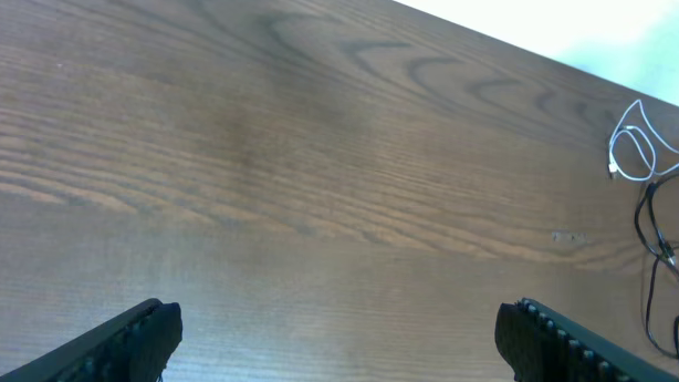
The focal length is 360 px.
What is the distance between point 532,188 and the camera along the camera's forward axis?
0.541 meters

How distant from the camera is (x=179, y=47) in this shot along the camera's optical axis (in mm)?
402

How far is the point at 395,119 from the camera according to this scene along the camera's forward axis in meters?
0.481

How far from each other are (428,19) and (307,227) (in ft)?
1.200

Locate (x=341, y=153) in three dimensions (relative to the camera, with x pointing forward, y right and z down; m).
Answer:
(0.444, 0.002, -0.046)

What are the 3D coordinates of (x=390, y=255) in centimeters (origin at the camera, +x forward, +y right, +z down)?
(43.9, 6.3, 7.8)

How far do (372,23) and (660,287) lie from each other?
2.109ft

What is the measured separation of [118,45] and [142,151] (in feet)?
0.388

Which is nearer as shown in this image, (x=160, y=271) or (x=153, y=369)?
(x=153, y=369)

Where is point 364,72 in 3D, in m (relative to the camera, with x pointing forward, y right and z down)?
(0.479, 0.033, -0.158)

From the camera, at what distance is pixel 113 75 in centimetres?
37.3

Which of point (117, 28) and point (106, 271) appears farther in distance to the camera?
point (117, 28)

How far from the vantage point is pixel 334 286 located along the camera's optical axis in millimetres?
408

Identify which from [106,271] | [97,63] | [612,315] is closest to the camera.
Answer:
[106,271]

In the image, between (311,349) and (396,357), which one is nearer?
(311,349)

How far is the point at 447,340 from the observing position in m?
0.442

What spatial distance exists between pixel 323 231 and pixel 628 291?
52.1cm

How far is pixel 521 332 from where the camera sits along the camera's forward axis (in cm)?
9.1

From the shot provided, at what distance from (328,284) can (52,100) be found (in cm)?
33.6

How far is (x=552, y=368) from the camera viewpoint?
3.13 inches

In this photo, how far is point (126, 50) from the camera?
1.255ft

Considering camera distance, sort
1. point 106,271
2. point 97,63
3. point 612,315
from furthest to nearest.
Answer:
1. point 612,315
2. point 97,63
3. point 106,271

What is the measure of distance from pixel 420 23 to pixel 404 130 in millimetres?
175
